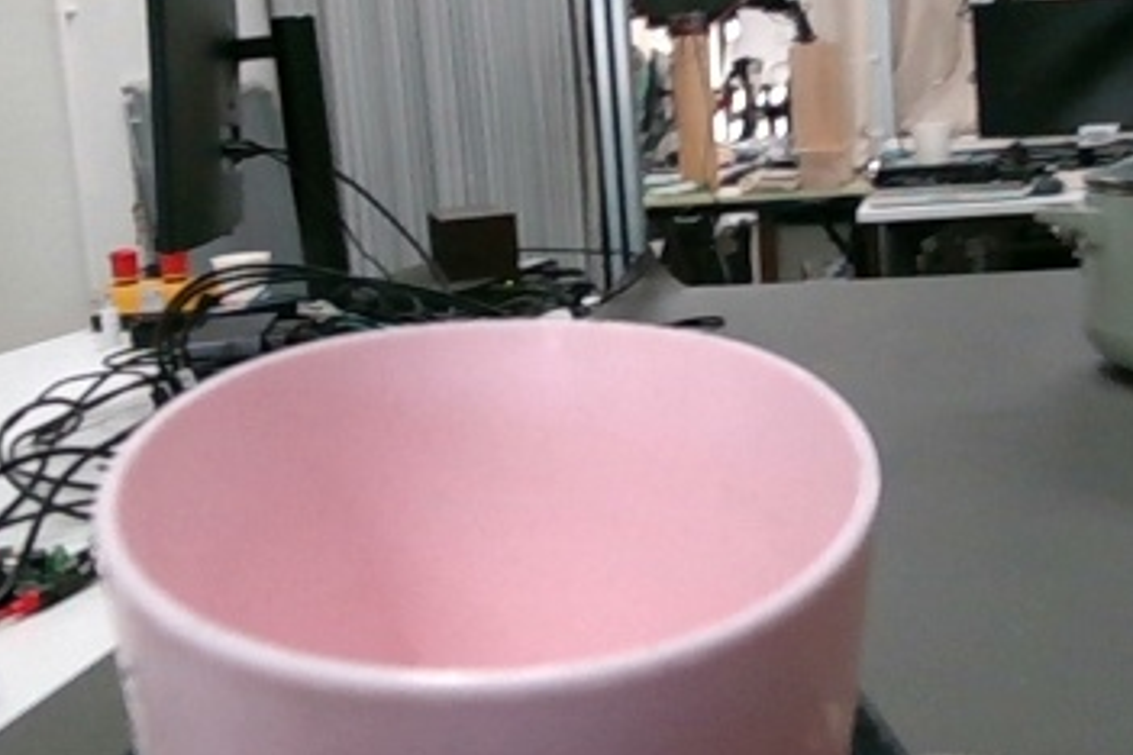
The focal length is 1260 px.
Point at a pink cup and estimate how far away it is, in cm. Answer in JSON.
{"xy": [489, 604], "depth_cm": 15.3}
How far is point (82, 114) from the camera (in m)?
2.348
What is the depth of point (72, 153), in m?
2.350
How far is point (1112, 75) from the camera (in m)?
2.899
